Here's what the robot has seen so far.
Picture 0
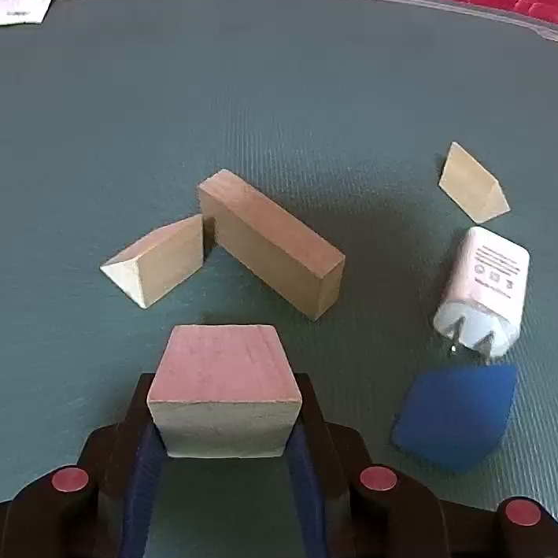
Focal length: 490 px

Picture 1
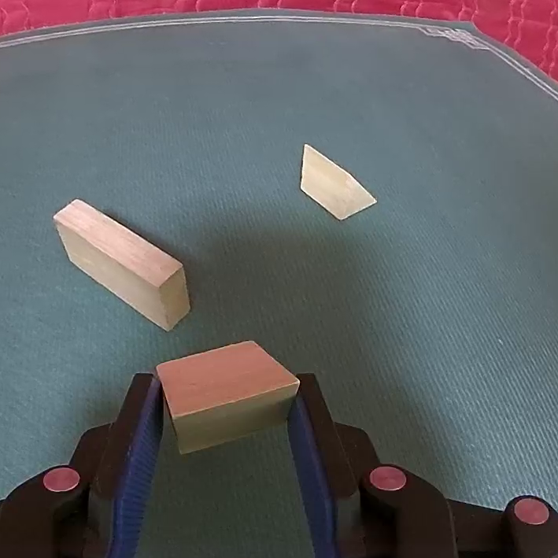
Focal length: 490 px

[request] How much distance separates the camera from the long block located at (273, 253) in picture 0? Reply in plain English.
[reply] It's roughly 163 millimetres from the lens.
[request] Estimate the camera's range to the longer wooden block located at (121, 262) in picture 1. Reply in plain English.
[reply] The depth is 166 millimetres.
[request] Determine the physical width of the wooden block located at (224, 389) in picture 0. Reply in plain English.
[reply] It's about 32 millimetres across.
